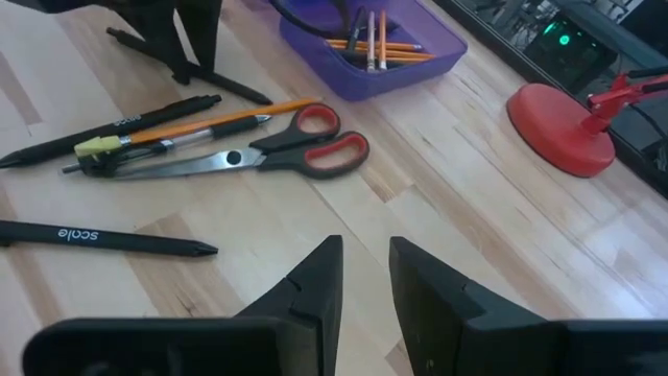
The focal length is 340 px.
**Question:** To place the separate black pen at (104, 237) at the red-handled scissors at (265, 155), which direction across the image would it travel, left or right?
A: left
B: right
**Answer:** B

**Question:** To land on the red-handled scissors at (265, 155), should the separate black pen at (104, 237) move up or down on screen?
A: down
B: up
**Answer:** B

